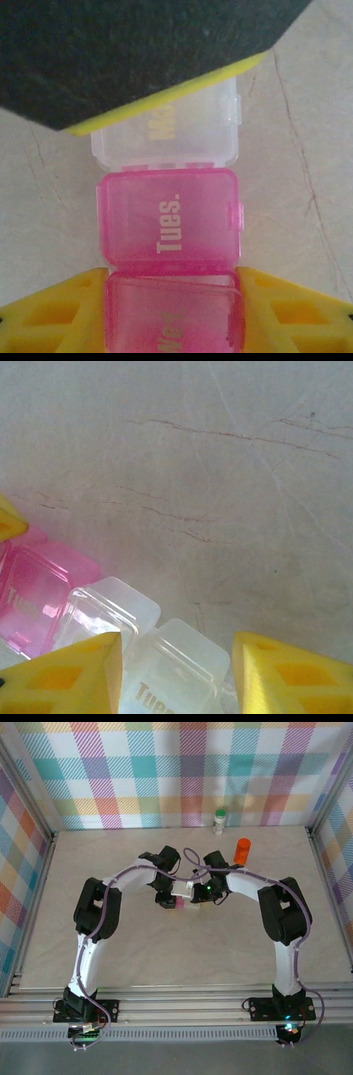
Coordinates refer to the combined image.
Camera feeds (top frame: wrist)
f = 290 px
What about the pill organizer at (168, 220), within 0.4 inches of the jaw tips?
No
